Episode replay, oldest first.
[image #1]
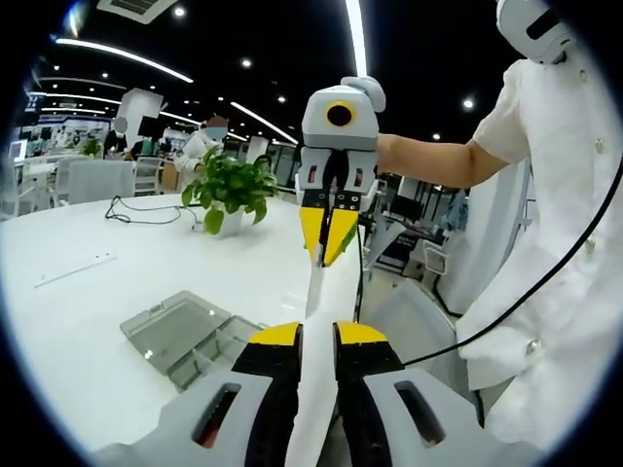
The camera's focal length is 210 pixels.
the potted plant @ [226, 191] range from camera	61.7 centimeters
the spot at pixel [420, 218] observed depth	325.0 centimeters
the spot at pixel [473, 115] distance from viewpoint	222.6 centimeters
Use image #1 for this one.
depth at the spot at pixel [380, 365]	6.4 centimeters
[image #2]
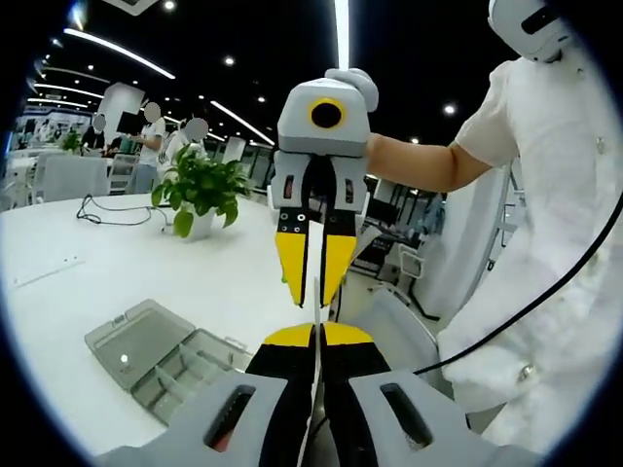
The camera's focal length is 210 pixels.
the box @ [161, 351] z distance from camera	17.9 centimeters
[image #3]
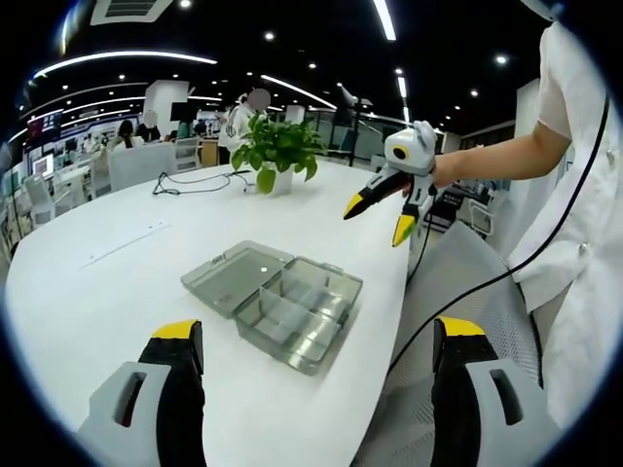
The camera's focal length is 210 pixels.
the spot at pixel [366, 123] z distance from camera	474.8 centimeters
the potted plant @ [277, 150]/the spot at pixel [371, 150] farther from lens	the spot at pixel [371, 150]
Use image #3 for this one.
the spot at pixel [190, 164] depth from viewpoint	256.3 centimeters
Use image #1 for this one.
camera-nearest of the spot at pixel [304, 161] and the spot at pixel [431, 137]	the spot at pixel [304, 161]
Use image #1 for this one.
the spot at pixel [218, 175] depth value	62.7 centimeters
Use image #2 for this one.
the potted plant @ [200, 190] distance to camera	55.9 centimeters
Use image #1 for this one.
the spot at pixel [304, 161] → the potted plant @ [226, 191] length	50.5 centimeters
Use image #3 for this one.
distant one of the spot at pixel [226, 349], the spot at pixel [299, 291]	the spot at pixel [299, 291]
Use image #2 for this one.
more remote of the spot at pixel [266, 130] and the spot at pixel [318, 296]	the spot at pixel [266, 130]
